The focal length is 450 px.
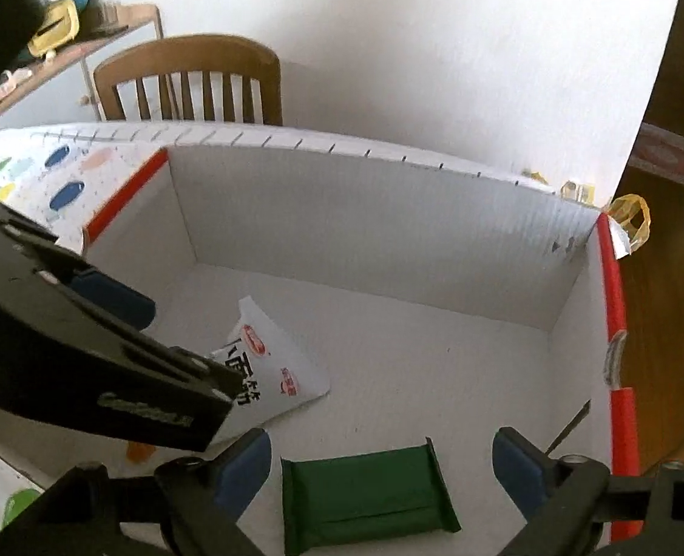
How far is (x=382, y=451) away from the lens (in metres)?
0.227

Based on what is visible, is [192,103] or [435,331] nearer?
[435,331]

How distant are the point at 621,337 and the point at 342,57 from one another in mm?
1055

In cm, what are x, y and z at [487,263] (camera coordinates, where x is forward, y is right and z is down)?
(26.6, 8.7, -1.0)

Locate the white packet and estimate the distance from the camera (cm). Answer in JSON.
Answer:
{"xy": [272, 366], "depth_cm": 24.3}

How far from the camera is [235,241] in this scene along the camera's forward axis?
0.319 metres

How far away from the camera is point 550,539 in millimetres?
56

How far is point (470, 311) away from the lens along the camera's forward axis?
0.297m

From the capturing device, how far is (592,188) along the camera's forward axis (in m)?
1.048

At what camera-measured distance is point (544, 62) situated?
0.879m

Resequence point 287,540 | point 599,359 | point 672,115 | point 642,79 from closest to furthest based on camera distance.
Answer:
point 599,359 → point 287,540 → point 642,79 → point 672,115

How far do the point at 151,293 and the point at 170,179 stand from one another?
3.07 inches

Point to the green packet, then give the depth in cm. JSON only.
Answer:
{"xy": [366, 494], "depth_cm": 20.8}

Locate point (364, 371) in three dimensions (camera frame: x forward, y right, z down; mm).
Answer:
(273, 13, 57)

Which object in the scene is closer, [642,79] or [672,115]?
[642,79]

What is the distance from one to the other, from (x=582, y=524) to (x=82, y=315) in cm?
12.5

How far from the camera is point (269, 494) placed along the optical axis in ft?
0.718

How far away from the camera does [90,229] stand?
22.6 cm

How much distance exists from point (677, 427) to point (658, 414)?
0.231 feet
